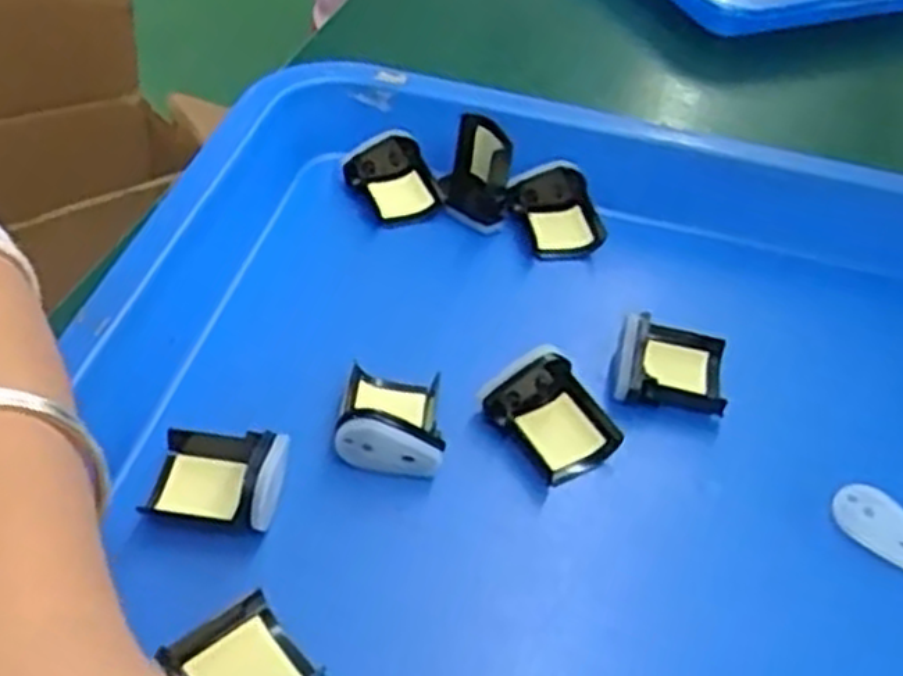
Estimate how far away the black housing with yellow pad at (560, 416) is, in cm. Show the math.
Endpoints: (512, 366), (591, 470)
Physical size: about 4.6 cm
Apparent size = sqrt((591 - 512)^2 + (470 - 366)^2) = 131 px
Focal length: about 980 px
Depth = focal length * physical size / apparent size = 980 * 4.6 / 131 = 34.4 cm
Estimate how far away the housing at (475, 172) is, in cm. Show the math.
Endpoints: (475, 114), (475, 229)
Physical size: about 5.0 cm
Apparent size = 229 - 114 = 115 px
Depth = focal length * physical size / apparent size = 980 * 5.0 / 115 = 42.6 cm
